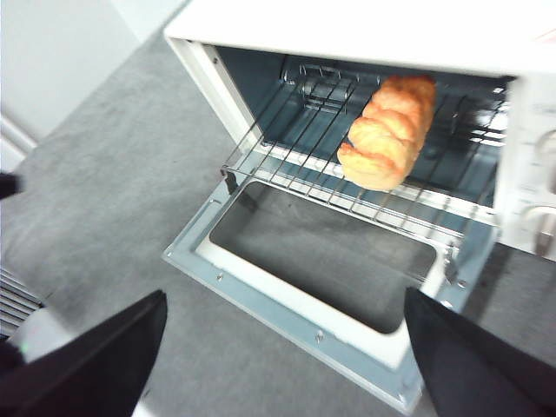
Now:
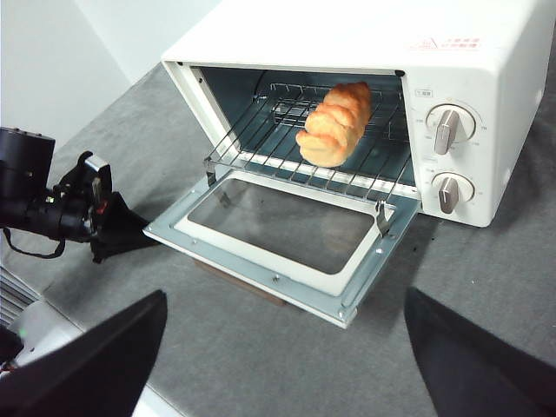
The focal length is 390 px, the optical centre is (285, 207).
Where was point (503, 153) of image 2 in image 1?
out of view
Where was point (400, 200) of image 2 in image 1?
[470, 225]
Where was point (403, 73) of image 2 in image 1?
[515, 78]
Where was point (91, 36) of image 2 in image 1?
out of view
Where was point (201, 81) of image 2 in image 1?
[216, 61]
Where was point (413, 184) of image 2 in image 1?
[490, 205]
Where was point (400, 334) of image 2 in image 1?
hidden
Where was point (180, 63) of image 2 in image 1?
[190, 41]
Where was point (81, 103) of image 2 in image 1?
[84, 62]
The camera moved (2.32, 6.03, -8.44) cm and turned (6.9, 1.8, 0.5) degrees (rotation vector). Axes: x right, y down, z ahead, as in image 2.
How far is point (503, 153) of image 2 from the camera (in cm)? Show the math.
Same point in image 1: out of view, so can't triangulate
Depth ≈ 33.2 cm
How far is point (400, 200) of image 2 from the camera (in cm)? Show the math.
Same point in image 1: (470, 225)
Lens distortion: small
Corrected for the turn = (470, 225) rotated by (-6.9, -1.8, -0.5) degrees = (458, 270)
Parallax in y = 270 − 200 = 70 px
Pixels from centre = 270 − 207 = 63 px
Depth = (focal length × move down − pixels from centre × move ahead) ÷ parallax = (390 × 6.03 − 63 × (-8.44)) ÷ 70 = (2351.7 − (-531.72)) ÷ 70 = 2883.42 ÷ 70 = 41.2 cm
